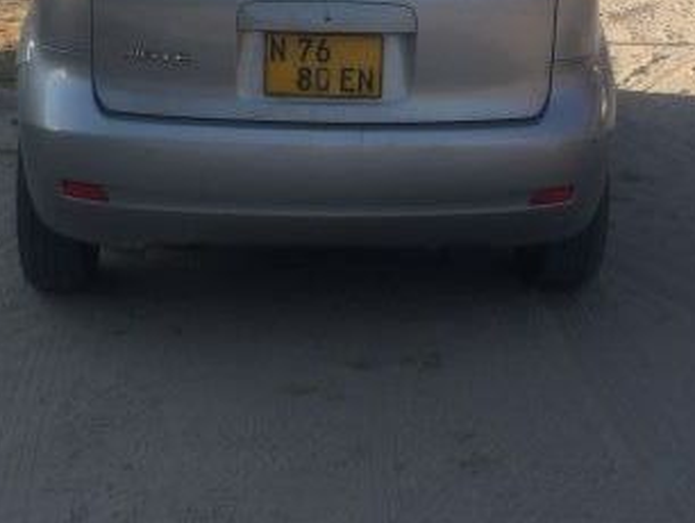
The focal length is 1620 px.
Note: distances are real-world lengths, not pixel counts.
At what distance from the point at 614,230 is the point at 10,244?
2268 mm

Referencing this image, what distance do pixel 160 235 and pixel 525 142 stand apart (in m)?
1.10

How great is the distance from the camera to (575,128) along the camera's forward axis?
4.77m

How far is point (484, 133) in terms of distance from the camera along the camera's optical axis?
4670mm

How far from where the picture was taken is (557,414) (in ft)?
14.9

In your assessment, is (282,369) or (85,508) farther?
(282,369)

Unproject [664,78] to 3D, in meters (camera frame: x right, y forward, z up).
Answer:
(1.80, 9.17, 1.04)

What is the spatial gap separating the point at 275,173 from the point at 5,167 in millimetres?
2756

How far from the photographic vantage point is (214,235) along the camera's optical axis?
4.74m

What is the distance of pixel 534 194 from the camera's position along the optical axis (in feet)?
15.6

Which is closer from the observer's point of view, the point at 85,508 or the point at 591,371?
the point at 85,508

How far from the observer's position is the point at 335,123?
15.1 ft

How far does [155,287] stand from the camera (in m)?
5.47

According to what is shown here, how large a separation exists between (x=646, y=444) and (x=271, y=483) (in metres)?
1.04

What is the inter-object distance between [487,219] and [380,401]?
0.63m

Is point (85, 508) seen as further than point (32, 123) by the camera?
No

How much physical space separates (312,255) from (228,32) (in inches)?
56.1

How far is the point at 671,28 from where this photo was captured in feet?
35.6

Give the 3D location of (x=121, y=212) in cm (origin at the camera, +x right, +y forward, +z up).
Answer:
(-66, 469, 14)

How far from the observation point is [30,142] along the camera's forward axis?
475 cm

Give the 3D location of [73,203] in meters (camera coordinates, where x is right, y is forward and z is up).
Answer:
(-0.80, 4.72, 0.17)
